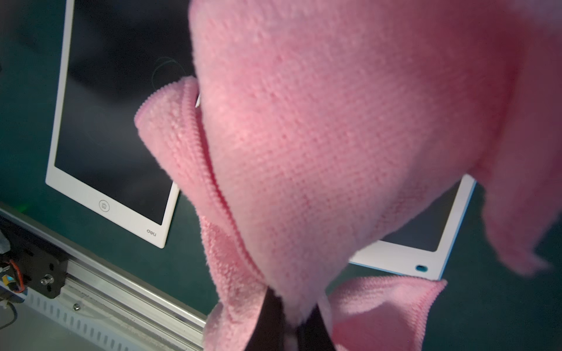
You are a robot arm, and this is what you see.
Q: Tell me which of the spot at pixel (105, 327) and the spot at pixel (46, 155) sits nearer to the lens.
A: The spot at pixel (46, 155)
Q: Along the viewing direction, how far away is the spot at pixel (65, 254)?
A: 0.257 m
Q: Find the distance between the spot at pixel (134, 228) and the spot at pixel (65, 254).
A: 0.124 m
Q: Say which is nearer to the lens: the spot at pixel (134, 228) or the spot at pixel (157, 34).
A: The spot at pixel (157, 34)
